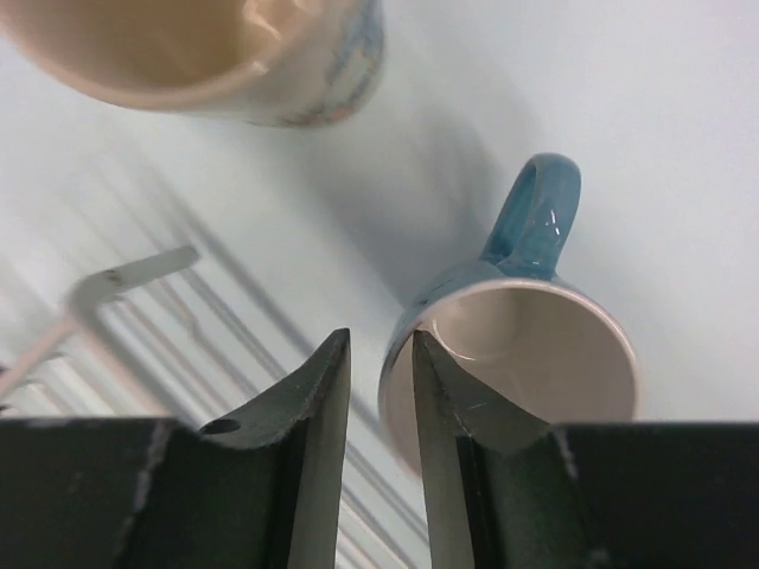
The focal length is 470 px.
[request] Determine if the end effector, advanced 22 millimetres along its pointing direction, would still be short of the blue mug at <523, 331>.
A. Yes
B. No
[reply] A.
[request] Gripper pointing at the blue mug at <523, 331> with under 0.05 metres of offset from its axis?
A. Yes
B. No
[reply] B.
